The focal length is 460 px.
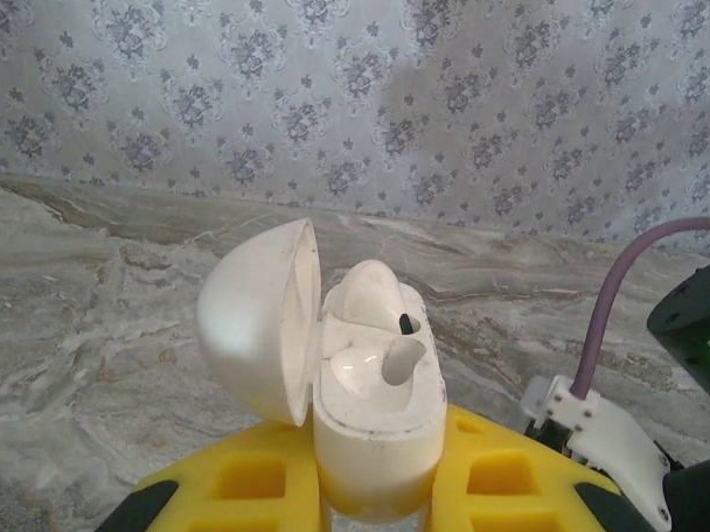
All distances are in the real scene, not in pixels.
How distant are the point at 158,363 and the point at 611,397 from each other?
41.2cm

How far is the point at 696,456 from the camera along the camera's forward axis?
0.398 metres

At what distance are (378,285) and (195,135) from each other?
0.499m

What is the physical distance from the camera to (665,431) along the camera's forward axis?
41.4 centimetres

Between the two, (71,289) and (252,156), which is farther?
(252,156)

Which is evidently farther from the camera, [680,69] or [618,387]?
[680,69]

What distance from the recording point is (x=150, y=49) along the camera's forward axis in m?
0.460

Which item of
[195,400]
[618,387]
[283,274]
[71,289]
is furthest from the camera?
[618,387]

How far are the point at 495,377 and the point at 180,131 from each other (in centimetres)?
42.6

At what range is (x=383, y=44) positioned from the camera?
47.6 centimetres

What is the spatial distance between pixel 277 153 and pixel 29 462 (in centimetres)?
37.8

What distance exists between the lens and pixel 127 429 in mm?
323

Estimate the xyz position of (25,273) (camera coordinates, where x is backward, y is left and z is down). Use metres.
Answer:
(-0.408, 0.291, 0.007)

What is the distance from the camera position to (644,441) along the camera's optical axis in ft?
0.754

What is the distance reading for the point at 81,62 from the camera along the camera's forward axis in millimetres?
462

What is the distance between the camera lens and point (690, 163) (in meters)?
0.610

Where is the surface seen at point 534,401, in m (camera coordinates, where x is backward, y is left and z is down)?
(-0.229, -0.091, 0.069)
